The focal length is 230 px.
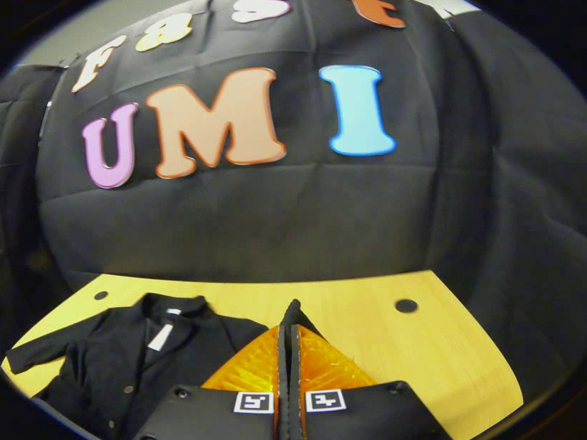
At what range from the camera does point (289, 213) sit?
1.937ft

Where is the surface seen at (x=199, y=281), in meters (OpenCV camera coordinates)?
(-0.293, 0.213, 0.667)

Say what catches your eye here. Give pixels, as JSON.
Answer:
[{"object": "sleeve", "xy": [293, 308]}]

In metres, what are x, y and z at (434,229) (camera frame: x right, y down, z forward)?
(0.405, 0.017, 0.588)

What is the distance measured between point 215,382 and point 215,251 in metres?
0.597

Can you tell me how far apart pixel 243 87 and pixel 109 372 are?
2.540 ft

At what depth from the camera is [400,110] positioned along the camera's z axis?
514 mm

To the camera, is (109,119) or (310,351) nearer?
(310,351)

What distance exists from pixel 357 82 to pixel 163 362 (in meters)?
0.825

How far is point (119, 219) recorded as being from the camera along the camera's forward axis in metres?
0.625

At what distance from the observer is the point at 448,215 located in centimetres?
58.1

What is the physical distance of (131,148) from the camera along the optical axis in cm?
56.5

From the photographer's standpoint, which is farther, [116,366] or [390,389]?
[116,366]

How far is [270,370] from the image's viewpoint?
82 mm

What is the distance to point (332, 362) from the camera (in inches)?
3.50

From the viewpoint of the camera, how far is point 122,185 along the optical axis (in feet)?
1.953

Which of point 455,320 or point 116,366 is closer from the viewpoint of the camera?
point 116,366

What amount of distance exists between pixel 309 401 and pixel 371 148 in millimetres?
584
